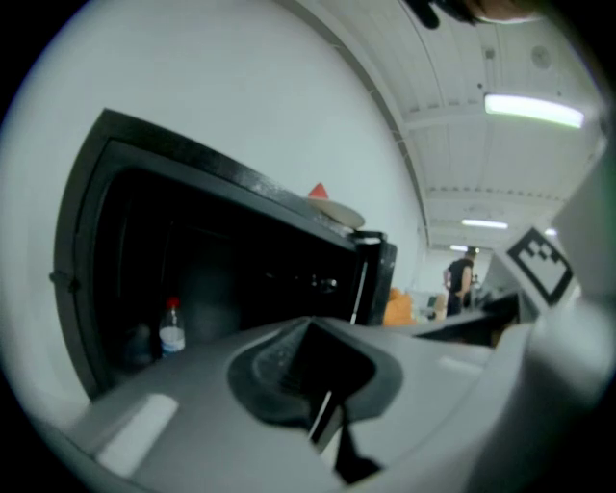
What distance is pixel 343,219 from the camera at?
Answer:
Maybe 8.0 inches.
Which one is closer up, pixel 388,183 or pixel 220,146?
Answer:
It's pixel 220,146.
What's the camera depth reading for pixel 409,128?
Answer:
49.6 inches, roughly.
